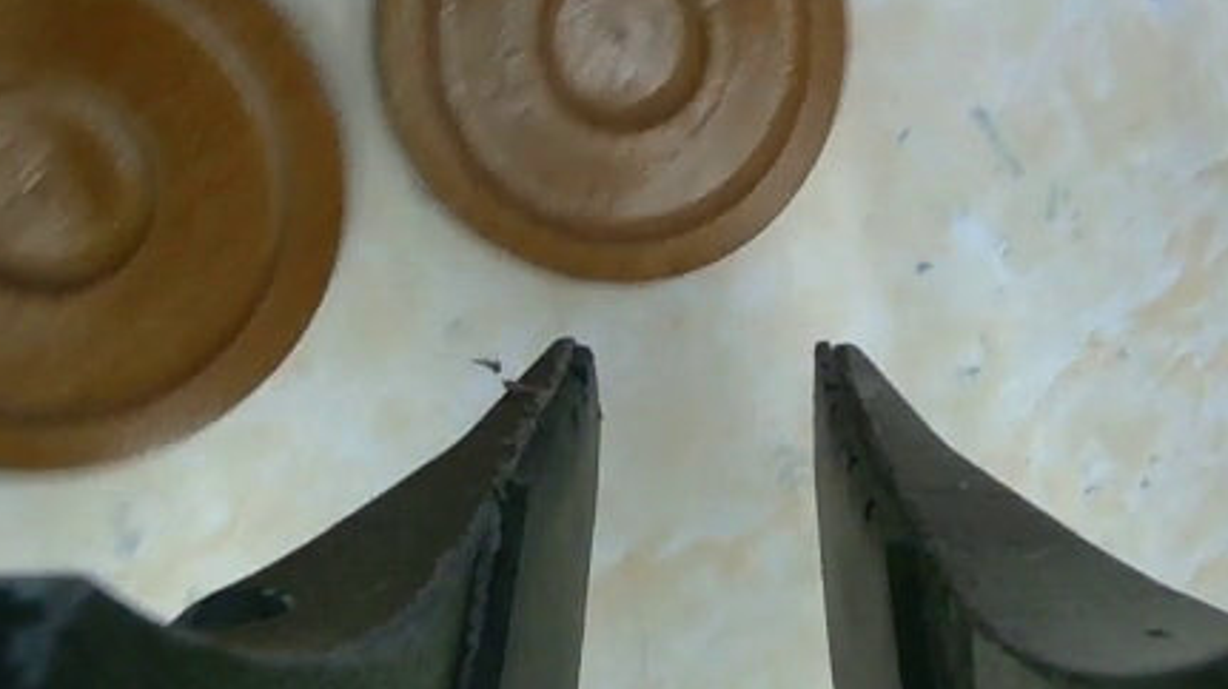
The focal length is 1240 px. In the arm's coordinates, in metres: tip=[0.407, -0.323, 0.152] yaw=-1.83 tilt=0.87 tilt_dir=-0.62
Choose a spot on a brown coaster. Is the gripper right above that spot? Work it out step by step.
Brown coaster: pixel (15, 132)
Going straight down, the gripper lands at: (467, 262)
Offset right in the picture ≈ -0.086 m
Offset up in the picture ≈ 0.028 m
Picture right, in the arm's axes = (cos(yaw), sin(yaw)) = (cos(-1.83), sin(-1.83)) = (-0.256, -0.967)
Picture up, in the arm's axes = (-sin(yaw), cos(yaw)) = (0.967, -0.256)
Move = offset right × picture right + offset up × picture up = -0.086 × (-0.256, -0.967) + 0.028 × (0.967, -0.256) = (0.049, 0.076) m
Goal = tip + move = (0.407, -0.323) + (0.049, 0.076) = (0.456, -0.247) m
Length of the move = √(0.049² + 0.076²) = 0.090 m
Lined up (within 0.02 m)? 0.090 ≥ 0.02, so no
